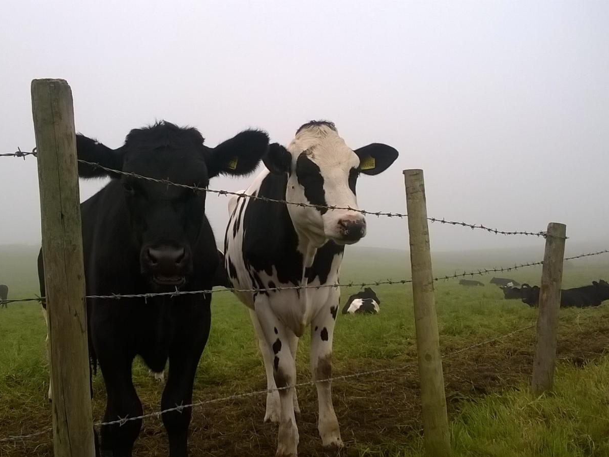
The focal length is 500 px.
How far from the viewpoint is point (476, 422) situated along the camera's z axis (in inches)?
159

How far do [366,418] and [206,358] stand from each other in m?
3.55

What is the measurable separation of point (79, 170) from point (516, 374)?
17.8 ft

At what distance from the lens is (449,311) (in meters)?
14.6

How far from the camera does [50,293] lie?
6.03 feet

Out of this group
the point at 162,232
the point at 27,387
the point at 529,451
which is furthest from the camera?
the point at 27,387

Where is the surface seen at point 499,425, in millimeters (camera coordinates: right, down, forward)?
(1479, 1497, 3926)

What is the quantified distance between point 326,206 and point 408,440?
1.97m

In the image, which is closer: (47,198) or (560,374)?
(47,198)

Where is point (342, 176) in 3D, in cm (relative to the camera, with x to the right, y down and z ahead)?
(31, -43, 420)

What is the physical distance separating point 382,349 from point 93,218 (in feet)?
17.8

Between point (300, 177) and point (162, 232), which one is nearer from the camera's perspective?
point (162, 232)

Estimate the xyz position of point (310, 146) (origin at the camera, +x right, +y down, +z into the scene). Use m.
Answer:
(0.05, -0.72, 4.42)

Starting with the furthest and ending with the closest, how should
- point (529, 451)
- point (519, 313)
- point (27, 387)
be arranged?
point (519, 313) → point (27, 387) → point (529, 451)

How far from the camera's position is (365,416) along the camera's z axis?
489cm

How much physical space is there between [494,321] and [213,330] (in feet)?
20.6

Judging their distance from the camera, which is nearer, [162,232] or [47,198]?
[47,198]

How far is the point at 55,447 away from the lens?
6.23 ft

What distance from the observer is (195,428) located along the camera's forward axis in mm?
4734

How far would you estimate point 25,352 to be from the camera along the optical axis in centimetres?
872

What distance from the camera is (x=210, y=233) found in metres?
4.27

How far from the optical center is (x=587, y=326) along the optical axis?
987 centimetres

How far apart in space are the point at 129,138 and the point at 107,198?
0.76 metres
